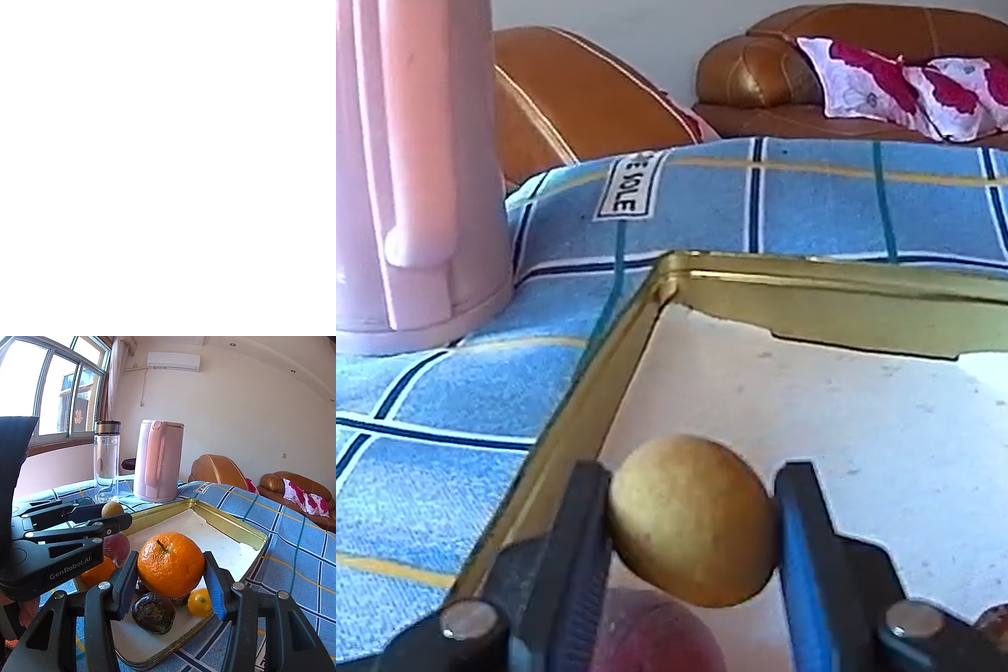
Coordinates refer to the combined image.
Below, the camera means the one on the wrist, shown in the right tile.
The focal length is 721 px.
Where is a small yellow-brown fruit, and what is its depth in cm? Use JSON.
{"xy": [692, 519], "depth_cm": 10.4}
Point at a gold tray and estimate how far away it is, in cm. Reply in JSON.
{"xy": [866, 290], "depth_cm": 32.6}
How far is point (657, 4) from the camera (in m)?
2.577
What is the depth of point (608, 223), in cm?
42.7
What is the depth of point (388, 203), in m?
0.286
